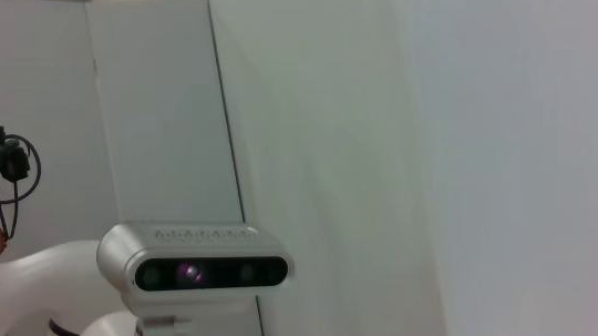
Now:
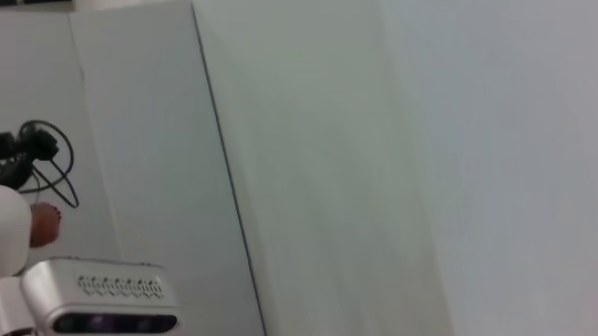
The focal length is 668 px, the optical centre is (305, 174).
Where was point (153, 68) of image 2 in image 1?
[165, 63]
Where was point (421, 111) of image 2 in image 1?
[429, 128]
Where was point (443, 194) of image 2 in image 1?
[447, 213]
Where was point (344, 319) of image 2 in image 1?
[341, 327]
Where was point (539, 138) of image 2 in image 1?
[546, 165]
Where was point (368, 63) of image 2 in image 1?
[379, 75]
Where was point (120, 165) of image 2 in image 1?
[126, 158]
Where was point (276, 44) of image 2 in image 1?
[289, 49]
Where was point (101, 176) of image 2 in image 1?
[107, 168]
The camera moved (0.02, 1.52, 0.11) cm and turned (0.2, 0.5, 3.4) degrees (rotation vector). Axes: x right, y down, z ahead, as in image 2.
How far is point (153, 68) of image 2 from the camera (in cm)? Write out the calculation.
Same point in image 1: (165, 63)
Lens distortion: small
With the camera's turn undone = (165, 63) rotated by (-0.2, -0.5, -3.4) degrees = (153, 74)
Parallax in y = 74 − 68 = 6 px, too small to triangulate
Depth ≈ 175.6 cm
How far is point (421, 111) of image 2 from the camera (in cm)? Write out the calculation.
Same point in image 1: (429, 128)
Lens distortion: small
With the camera's turn undone = (429, 128) rotated by (-0.2, -0.5, -3.4) degrees = (420, 123)
Parallax in y = 123 − 111 = 12 px
Pixels from centre = 123 − 174 = -51 px
Depth = (focal length × move down − pixels from centre × move ahead) / parallax = (668 × 1.52 − (-51) × 0.11) / 12 = (1015.36 − (-5.61)) / 12 = 1020.97 / 12 = 85.1 cm
